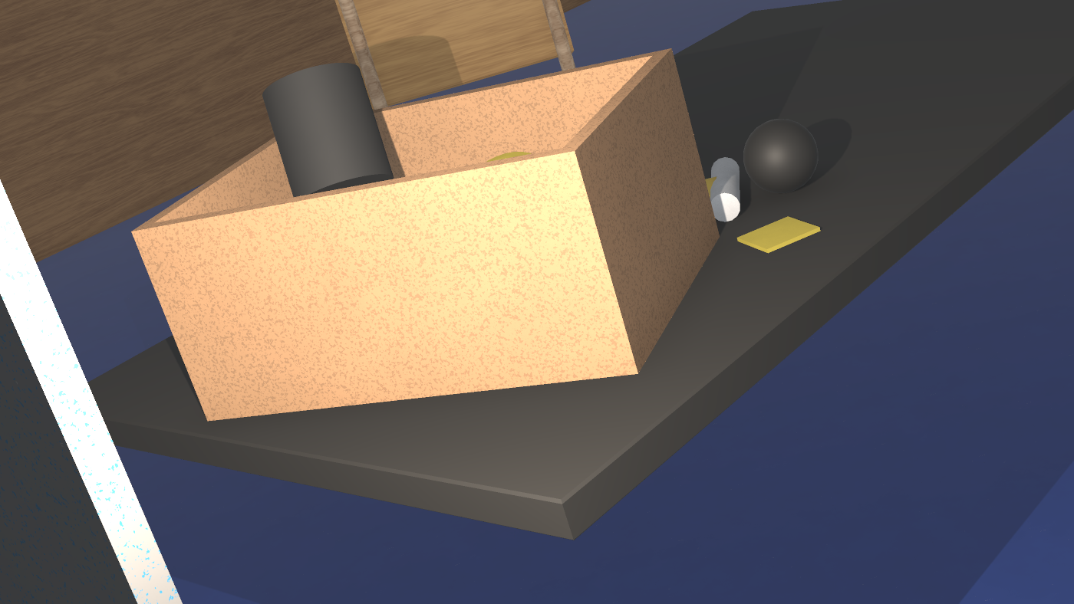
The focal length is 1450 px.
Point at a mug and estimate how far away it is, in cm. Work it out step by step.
Pixel: (326, 129)
Edges: (278, 145), (373, 116)
Size in the image = sqrt((373 - 278)^2 + (145 - 116)^2) = 99 px
Actual size ≈ 8.3 cm
Depth = focal length * actual size / size in the image = 1450 * 8.3 / 99 = 121.6 cm
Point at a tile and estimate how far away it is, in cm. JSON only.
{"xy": [778, 234], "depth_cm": 120.6}
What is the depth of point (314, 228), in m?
1.074
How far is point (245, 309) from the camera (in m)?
1.129
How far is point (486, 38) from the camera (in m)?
2.844
